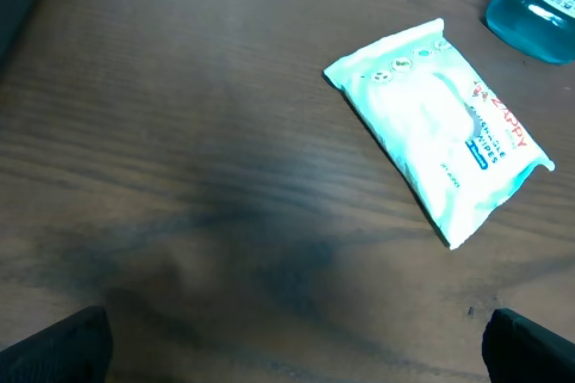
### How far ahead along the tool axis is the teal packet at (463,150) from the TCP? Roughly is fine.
12 cm

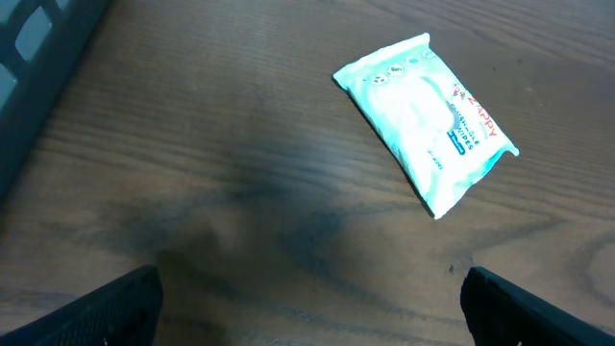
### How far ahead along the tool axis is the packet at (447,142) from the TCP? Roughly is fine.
12 cm

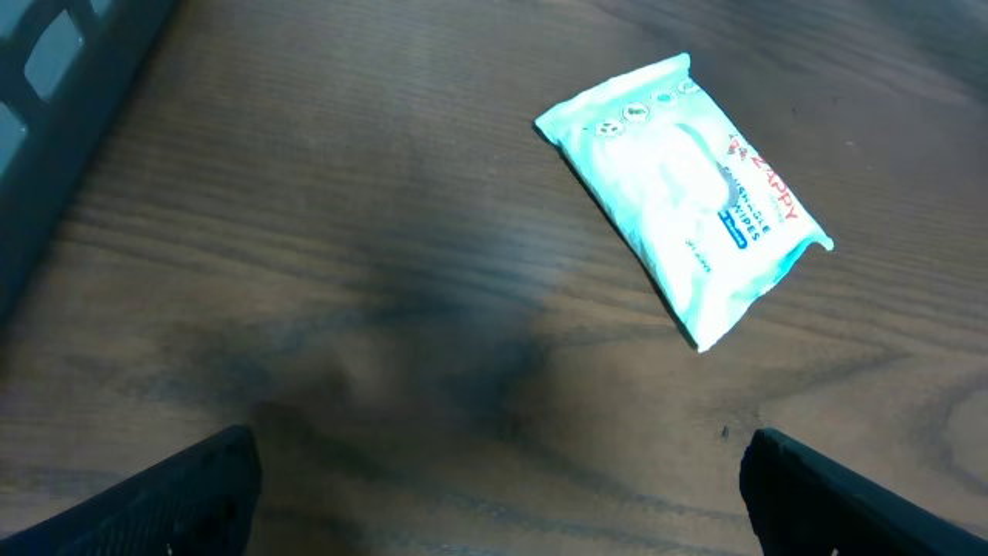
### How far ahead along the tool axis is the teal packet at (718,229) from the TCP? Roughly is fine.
12 cm

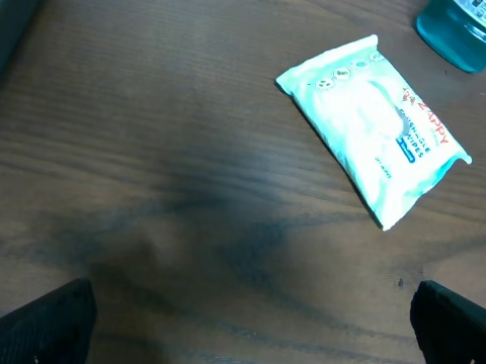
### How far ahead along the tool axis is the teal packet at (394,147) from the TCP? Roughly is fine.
12 cm

